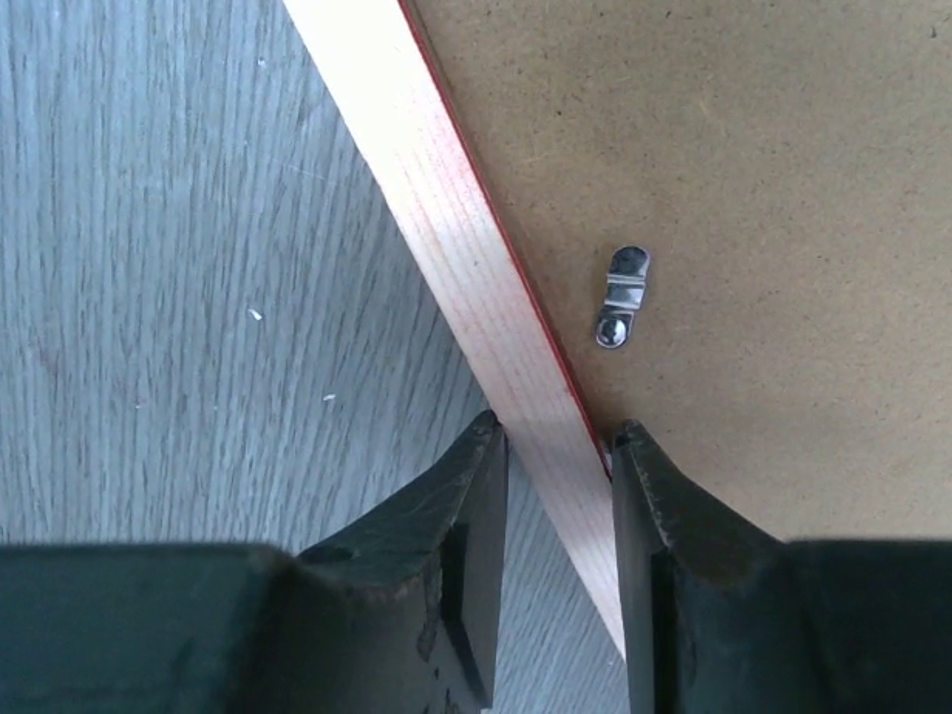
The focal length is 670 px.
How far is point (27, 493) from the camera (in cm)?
14.8
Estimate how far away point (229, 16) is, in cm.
11.2
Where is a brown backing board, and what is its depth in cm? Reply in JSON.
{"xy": [907, 158], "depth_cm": 13.3}
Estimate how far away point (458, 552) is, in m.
0.082
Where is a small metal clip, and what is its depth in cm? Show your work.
Pixel: (625, 280)
Opposite edges: (612, 348), (633, 246)
Apparent size = sqrt((633 - 612)^2 + (348 - 246)^2) = 104 px
Actual size: about 2.2 cm
Depth = focal length * actual size / apparent size = 670 * 2.2 / 104 = 14.2 cm
